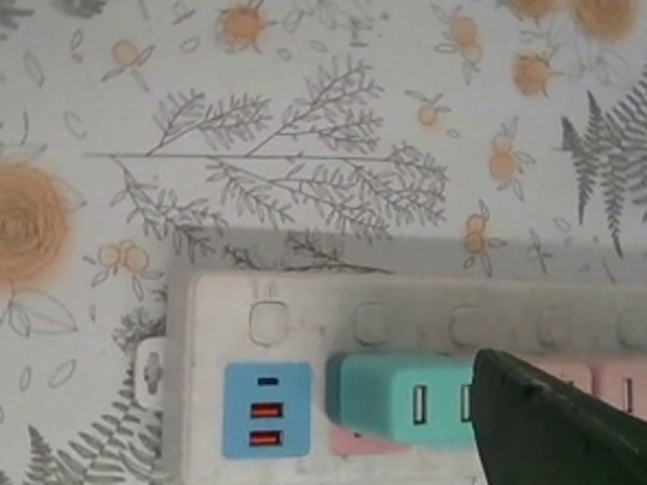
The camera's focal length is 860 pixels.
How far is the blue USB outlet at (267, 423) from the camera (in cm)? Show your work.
Physical size ≈ 3.4 cm
Edge pixels: (267, 363), (267, 457)
Size in pixels = 457 − 363 = 94 px
Distance from the camera = focal length × physical size ÷ size in pixels = 860 × 3.4 ÷ 94 = 31.1 cm
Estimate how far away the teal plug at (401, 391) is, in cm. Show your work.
Physical size ≈ 2.8 cm
Edge pixels: (399, 445), (404, 355)
Size in pixels = √((404 − 399)² + (445 − 355)²) = 90 px
Distance from the camera = focal length × physical size ÷ size in pixels = 860 × 2.8 ÷ 90 = 26.8 cm
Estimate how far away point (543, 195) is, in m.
0.38
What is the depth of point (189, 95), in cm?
33.0
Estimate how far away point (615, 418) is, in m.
0.11
